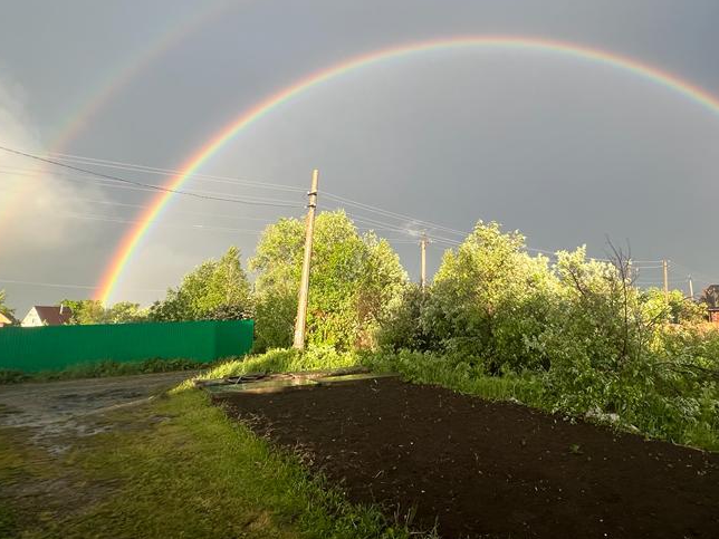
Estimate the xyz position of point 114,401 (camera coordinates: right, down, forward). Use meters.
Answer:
(-5.53, 3.02, 12.55)

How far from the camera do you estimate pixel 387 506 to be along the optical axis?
4.37 meters

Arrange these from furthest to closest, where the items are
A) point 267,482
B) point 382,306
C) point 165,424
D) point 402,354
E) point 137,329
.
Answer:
point 137,329 > point 382,306 > point 402,354 > point 165,424 > point 267,482

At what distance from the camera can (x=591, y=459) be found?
5.13 m

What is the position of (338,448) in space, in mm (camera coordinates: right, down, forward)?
(-192, 2226, 6326)

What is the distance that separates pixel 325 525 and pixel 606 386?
5098 millimetres

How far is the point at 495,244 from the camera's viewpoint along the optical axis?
14667mm

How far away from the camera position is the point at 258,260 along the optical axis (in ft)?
135

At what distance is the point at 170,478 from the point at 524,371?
7065 millimetres

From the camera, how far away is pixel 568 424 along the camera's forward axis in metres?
6.68

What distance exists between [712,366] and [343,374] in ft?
28.5

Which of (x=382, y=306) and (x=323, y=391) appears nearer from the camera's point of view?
(x=323, y=391)

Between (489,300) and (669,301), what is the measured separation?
4.64 meters

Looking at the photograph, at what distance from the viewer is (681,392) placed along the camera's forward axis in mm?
6969

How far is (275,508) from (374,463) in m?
1.32

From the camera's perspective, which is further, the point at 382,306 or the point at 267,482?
the point at 382,306

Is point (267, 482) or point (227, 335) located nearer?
point (267, 482)

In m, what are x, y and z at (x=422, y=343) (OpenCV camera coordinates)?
(2.02, 2.24, 14.65)

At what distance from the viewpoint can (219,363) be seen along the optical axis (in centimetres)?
2192

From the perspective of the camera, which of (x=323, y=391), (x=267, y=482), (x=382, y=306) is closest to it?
(x=267, y=482)

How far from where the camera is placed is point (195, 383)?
1352 centimetres

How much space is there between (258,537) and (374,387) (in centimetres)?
683

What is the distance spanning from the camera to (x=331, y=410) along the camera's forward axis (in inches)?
341
